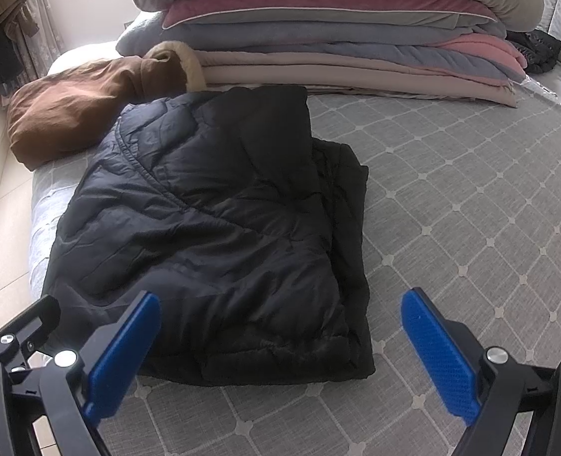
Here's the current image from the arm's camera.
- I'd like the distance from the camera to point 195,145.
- 0.258m
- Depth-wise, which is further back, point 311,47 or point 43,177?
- point 311,47
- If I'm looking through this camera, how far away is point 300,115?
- 0.288m
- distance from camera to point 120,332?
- 0.089m
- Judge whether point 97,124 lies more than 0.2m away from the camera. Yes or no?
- yes
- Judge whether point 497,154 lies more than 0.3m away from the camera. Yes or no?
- yes
